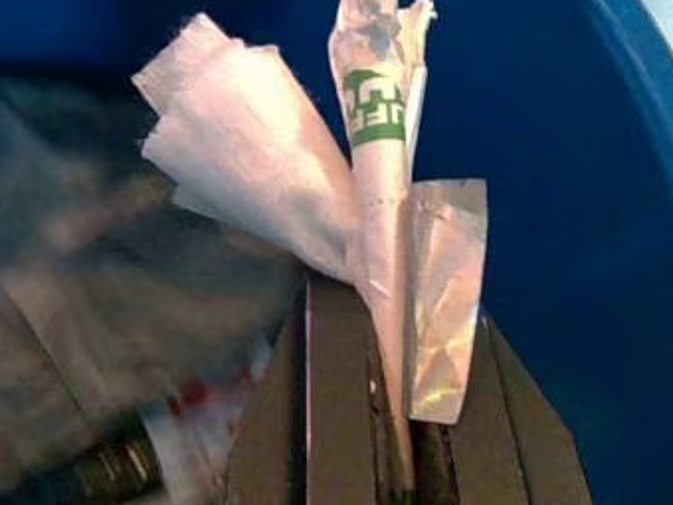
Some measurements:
Work out whether the crumpled white paper wrapper near (347, 173) or the spot at pixel (111, 307) is the more distant one.
Answer: spot at pixel (111, 307)
is the spot at pixel (487, 343) further away than 16 cm from cam
Answer: no
Not the pixel distance, the real one: how far is the crumpled white paper wrapper near (347, 173) from the spot at pixel (412, 335)? Report lengths in centimeters. Leave out the unit.
Answer: 2.5
From where the camera is, is the spot at pixel (638, 206) the more distant one compared to the spot at pixel (412, 335)?
Answer: yes
Compute the depth of the spot at pixel (333, 238) in camera coordinates. Report lengths in centimeters. Leave out the unit.
Answer: 9.5
is the camera less than 17 cm away from the spot at pixel (276, 399)
Answer: yes
Camera-to-spot at pixel (379, 206) range? Report lengths in centimeters. Leave out the unit.
Answer: 9.0
